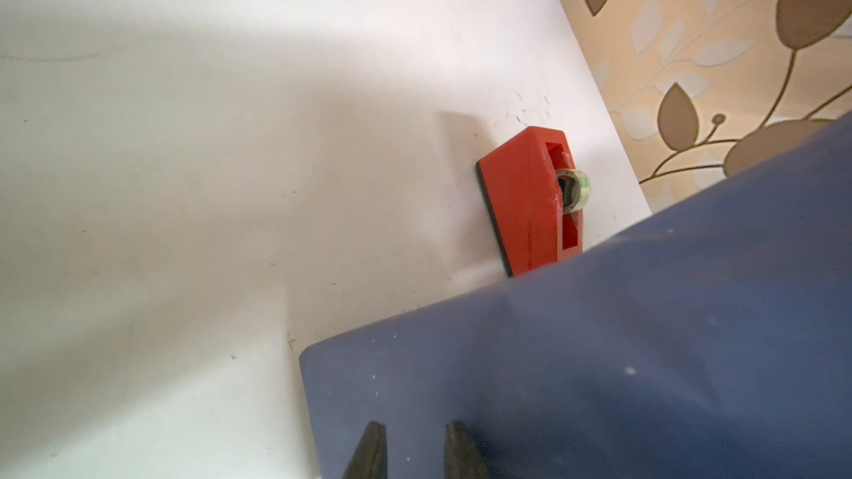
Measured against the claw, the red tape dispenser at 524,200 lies right.
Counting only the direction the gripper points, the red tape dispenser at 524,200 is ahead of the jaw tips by 0.208 m.
